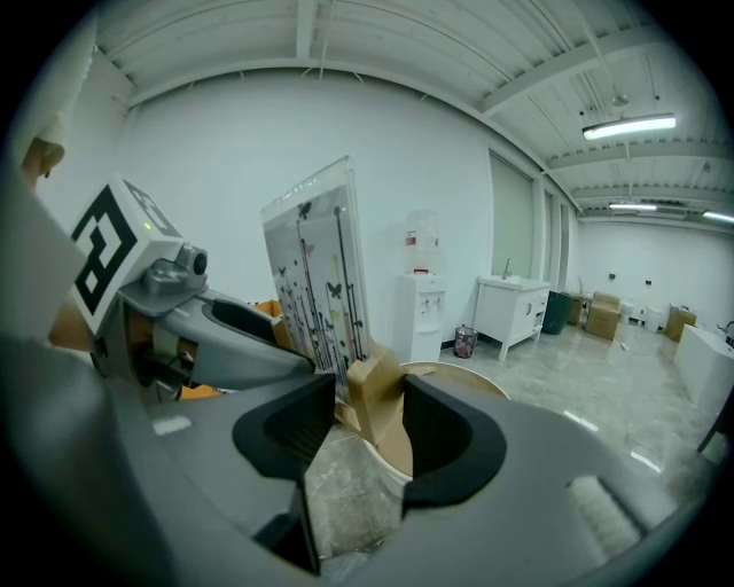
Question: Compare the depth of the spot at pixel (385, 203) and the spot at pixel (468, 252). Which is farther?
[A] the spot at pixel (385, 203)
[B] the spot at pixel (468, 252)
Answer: B

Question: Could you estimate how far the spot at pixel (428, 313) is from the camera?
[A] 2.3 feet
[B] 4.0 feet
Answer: B

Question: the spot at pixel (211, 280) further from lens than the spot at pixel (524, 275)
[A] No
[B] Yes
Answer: A

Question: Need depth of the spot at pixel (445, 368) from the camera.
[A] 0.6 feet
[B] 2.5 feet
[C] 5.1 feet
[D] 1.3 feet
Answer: B

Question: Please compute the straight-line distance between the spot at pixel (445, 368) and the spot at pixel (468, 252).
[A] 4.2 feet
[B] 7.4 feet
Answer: A

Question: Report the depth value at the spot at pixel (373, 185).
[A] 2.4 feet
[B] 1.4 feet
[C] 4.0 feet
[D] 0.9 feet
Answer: C

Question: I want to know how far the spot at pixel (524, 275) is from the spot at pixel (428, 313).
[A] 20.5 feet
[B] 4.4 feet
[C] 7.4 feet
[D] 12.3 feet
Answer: C

